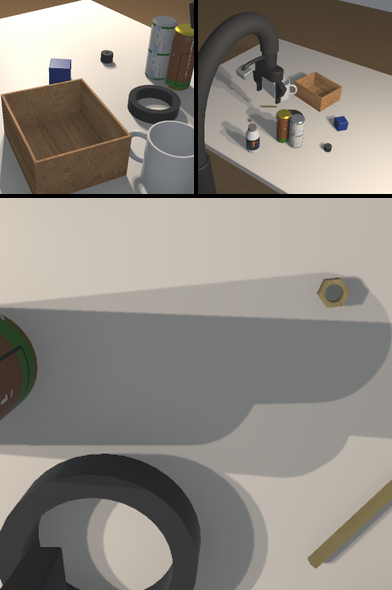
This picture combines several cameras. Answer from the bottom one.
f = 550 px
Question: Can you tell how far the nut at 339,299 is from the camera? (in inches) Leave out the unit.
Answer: 10.0

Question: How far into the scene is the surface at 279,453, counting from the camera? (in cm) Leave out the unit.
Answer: 28.7

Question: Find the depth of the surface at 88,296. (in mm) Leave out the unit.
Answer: 269

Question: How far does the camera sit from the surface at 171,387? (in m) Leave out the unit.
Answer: 0.280

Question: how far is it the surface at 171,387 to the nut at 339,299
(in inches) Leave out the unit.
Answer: 3.7

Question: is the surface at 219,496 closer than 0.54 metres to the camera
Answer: Yes

